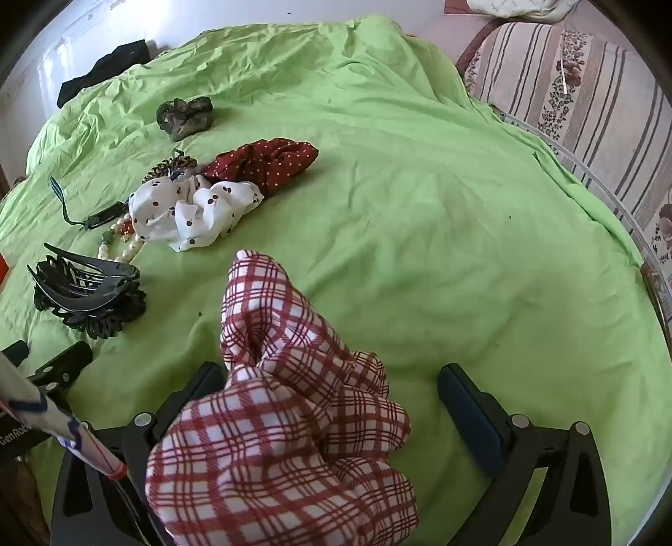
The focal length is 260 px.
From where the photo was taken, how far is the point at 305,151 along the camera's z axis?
192 mm

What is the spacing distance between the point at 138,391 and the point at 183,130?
0.359 metres

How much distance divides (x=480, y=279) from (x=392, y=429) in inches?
4.15

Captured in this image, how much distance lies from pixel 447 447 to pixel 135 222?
20.6cm

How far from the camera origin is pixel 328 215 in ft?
0.557

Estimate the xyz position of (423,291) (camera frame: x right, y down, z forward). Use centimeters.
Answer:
(4.5, 0.9, 12.9)

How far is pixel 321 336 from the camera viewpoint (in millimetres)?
74

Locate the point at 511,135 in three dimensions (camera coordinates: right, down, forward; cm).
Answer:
(29.1, -23.4, 31.4)

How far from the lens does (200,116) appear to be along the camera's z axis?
0.301 m

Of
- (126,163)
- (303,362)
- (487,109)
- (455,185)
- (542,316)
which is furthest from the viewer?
(487,109)

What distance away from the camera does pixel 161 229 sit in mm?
135

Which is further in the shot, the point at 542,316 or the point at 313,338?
the point at 542,316

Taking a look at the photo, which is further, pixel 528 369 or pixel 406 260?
pixel 406 260

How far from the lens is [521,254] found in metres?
0.154

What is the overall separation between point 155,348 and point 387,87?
1.398 feet

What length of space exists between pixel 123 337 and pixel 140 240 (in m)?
0.088

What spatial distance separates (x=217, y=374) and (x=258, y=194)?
0.392ft

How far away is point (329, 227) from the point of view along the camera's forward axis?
0.529 feet

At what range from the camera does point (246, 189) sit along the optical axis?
0.156m

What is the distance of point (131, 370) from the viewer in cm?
9.1

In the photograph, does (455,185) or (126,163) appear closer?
(455,185)

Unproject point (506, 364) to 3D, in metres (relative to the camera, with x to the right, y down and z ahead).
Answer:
(0.085, 0.043, 0.102)

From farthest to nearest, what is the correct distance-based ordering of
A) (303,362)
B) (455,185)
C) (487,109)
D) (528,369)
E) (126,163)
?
(487,109), (126,163), (455,185), (528,369), (303,362)
